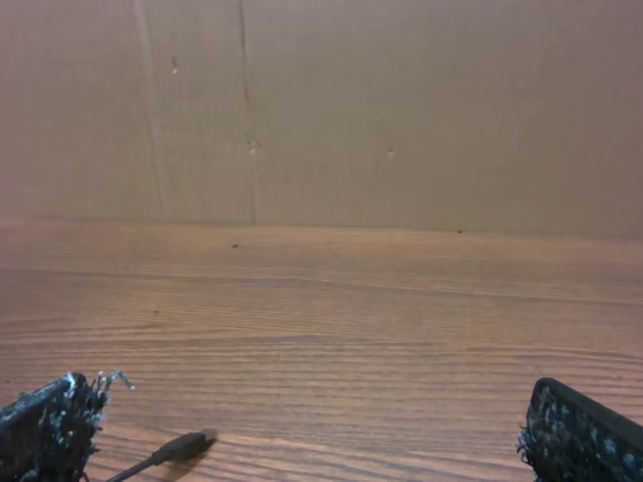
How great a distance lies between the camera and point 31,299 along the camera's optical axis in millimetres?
478

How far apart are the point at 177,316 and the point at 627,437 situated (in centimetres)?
42.5

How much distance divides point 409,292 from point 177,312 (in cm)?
24.7

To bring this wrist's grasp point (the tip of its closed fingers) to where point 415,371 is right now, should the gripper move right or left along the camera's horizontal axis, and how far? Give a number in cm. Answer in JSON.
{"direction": "right", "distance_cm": 8.0}

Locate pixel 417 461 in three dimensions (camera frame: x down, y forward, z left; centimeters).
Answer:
(14.7, 28.9, -6.4)

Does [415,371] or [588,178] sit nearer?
[415,371]

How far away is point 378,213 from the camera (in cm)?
62.9

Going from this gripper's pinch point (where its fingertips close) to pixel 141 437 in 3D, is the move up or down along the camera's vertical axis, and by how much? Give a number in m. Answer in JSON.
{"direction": "down", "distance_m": 0.106}

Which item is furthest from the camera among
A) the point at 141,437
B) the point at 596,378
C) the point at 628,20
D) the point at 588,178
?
the point at 588,178

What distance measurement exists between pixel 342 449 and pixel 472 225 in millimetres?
411

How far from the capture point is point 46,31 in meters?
0.583

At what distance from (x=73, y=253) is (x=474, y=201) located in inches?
21.76

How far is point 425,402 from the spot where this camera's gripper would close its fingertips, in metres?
0.268

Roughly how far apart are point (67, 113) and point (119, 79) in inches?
3.99

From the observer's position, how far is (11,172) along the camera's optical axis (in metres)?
0.676

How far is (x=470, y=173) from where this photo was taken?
0.589 metres

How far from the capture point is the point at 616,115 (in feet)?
1.767

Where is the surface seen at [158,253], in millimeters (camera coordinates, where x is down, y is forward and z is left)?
(17, 575, 216)

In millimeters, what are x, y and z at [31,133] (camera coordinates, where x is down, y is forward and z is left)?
(-162, 645, 436)

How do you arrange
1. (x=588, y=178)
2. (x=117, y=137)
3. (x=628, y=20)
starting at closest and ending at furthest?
(x=628, y=20) → (x=588, y=178) → (x=117, y=137)

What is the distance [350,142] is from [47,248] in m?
0.442

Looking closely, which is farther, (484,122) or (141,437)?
(484,122)

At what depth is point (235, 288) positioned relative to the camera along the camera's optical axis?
1.607 ft

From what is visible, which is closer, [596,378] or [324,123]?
[596,378]

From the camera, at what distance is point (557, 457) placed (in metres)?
0.085

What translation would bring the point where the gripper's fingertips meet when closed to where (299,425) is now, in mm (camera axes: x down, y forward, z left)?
(100, 222, 15)

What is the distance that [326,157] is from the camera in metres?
0.606
